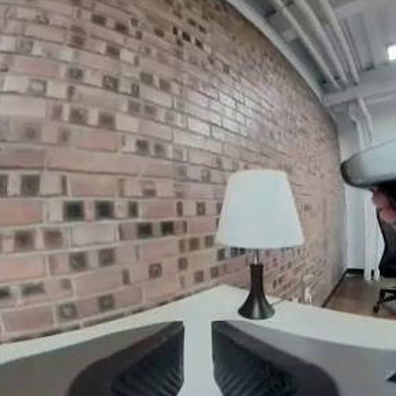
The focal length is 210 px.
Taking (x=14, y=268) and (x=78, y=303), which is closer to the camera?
(x=14, y=268)

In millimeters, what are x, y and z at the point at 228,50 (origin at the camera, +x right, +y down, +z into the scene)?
(157, -738, 924)

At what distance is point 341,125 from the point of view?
260.2 cm

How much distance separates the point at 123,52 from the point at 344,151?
3083 mm

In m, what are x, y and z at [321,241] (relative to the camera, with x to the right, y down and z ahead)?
(1.081, 0.354, 1.636)

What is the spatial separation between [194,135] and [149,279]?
48.7cm

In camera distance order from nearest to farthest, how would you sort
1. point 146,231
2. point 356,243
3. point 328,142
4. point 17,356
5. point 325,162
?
1. point 17,356
2. point 146,231
3. point 325,162
4. point 328,142
5. point 356,243

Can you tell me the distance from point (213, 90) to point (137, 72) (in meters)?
0.340

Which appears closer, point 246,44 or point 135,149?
point 135,149

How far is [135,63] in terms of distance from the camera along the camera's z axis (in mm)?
567

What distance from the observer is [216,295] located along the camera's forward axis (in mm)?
599

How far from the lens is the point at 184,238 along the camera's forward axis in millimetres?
632

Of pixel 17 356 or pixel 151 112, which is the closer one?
pixel 17 356

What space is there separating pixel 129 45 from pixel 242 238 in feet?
2.129

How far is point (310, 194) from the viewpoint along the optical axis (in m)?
1.472

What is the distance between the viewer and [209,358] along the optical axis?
29.8 cm

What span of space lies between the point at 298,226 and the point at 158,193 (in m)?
0.374

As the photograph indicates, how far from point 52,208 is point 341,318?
698 mm

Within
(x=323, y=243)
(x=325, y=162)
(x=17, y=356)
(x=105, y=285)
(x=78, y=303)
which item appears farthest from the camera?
(x=325, y=162)

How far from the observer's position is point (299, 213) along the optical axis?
50.81 inches

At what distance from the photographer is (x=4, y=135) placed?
1.077ft

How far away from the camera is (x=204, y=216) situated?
697 millimetres

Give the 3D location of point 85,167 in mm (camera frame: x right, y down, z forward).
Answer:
(-264, -77, 449)
